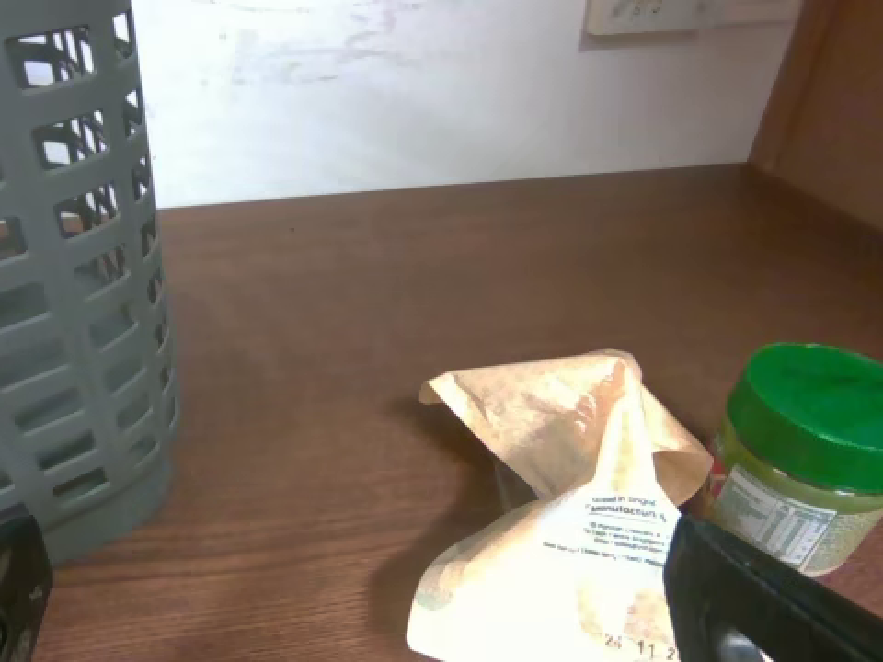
lateral offset of the container at 832,429 from the gripper fingers? Answer: Right: 17.4 centimetres
find the forward offset of the container at 832,429 from the fingertips along the gripper's axis Answer: 11.4 centimetres
